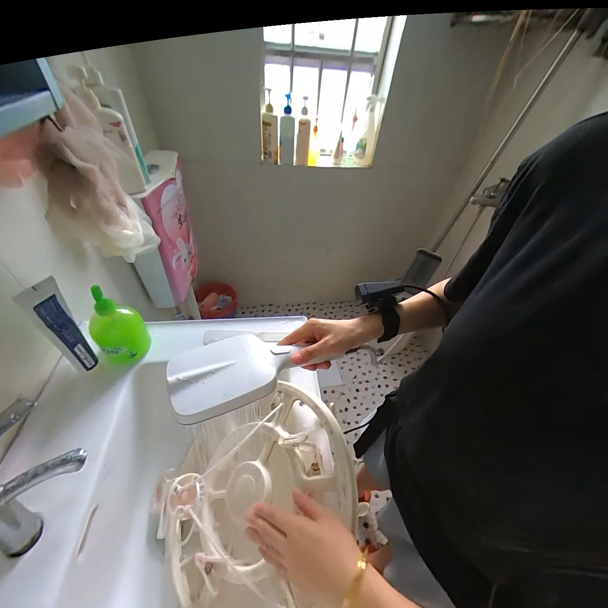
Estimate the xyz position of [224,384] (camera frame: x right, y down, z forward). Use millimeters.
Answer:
(-93, 95, 314)

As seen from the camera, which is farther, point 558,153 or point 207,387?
point 207,387

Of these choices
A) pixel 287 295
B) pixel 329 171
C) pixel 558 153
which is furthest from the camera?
pixel 287 295

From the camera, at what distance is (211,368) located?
1.084 ft

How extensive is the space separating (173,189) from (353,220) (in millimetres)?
990

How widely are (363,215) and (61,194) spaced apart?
1.36 meters

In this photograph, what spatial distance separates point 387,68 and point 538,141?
0.57 m

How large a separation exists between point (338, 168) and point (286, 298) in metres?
0.91

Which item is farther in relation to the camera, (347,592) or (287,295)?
(287,295)

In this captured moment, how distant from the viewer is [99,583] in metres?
0.38

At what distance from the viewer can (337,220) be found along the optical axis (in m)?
1.47

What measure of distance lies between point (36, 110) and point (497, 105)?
1.11 m

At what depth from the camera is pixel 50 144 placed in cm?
32.3

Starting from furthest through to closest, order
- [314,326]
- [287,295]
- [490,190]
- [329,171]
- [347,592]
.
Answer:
[287,295] > [329,171] > [490,190] > [314,326] > [347,592]

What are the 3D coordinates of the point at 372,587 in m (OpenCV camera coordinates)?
(0.066, 0.276, 0.262)

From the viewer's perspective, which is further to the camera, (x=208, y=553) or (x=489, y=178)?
(x=489, y=178)

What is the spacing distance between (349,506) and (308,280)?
1.49 metres

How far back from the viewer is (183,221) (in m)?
0.84

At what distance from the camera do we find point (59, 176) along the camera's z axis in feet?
1.14

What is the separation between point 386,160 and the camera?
4.238 ft

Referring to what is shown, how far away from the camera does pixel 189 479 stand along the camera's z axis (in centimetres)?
41.4

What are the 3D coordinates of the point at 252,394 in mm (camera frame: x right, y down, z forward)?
(-61, 108, 318)

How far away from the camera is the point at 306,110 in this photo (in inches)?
39.51
